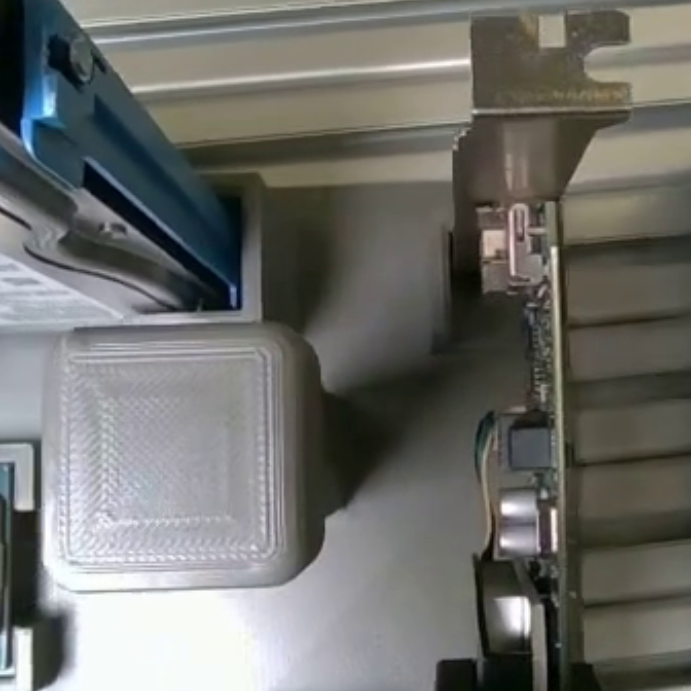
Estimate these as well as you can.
**Should someone behind the camera, looking the same way, grab the grey parts holder at (186, 459) with their right or left hand if they want to reach across their body?**
right

**Turned upside down by a half turn, would the image show the grey parts holder at (186, 459) in its right half?**
yes

